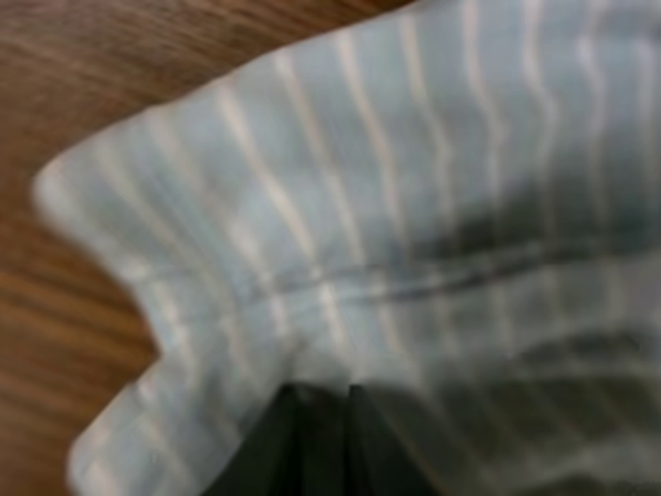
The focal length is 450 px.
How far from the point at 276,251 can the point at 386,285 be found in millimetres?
25

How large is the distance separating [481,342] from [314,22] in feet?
0.256

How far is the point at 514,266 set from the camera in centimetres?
10.0

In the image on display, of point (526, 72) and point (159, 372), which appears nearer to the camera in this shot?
point (526, 72)

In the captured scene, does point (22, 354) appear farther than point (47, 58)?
Yes

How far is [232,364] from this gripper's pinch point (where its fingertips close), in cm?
2.3

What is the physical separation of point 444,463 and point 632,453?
0.176 feet

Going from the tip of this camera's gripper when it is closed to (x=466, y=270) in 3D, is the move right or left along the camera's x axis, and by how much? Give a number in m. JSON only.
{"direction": "right", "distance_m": 0.032}

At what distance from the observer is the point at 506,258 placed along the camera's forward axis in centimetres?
9.9

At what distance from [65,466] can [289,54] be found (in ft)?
0.386

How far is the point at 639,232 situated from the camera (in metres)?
0.099

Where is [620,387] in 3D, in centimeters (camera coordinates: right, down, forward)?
(7.5, 3.6, 11.5)

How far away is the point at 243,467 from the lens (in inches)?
2.41

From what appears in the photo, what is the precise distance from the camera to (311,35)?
0.078 meters

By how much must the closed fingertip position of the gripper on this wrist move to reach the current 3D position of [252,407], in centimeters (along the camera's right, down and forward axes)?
(-1.6, 0.3, 0.8)

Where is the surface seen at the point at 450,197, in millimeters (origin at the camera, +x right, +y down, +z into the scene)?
(24, -10, 91)

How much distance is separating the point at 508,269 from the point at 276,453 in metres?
0.064

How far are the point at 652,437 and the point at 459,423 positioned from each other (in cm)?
5.5

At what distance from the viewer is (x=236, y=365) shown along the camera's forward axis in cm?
10.1

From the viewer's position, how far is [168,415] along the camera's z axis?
0.343 ft

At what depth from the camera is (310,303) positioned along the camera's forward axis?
0.323 ft

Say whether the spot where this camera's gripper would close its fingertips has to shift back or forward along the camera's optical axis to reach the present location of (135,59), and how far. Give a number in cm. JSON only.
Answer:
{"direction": "back", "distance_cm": 1.7}

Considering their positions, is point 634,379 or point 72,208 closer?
point 72,208

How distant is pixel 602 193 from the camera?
95 millimetres

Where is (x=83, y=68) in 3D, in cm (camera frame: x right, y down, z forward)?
(-4.4, -3.2, 7.9)
